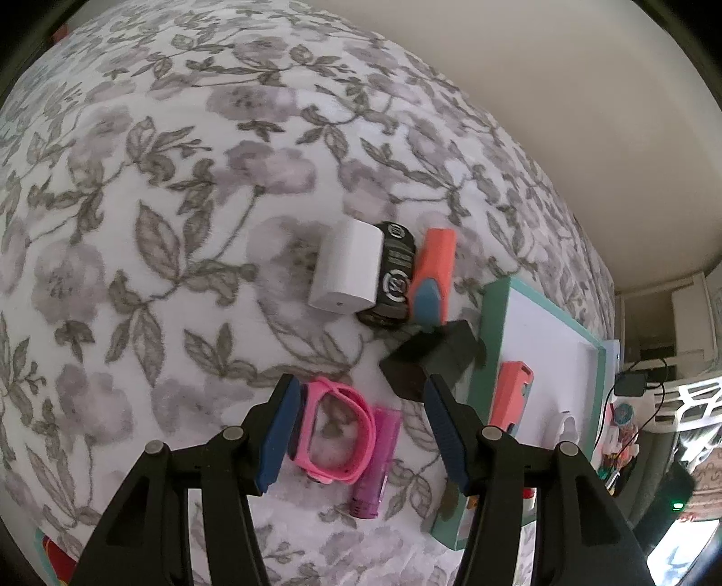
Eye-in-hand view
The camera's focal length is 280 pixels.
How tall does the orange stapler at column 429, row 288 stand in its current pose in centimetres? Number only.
4.4
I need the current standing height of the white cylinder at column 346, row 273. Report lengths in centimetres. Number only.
4.0
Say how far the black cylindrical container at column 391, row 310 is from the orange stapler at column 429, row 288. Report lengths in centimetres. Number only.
2.6
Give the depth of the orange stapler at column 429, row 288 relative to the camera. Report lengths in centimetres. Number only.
14.9
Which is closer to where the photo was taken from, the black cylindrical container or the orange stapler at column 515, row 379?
black cylindrical container
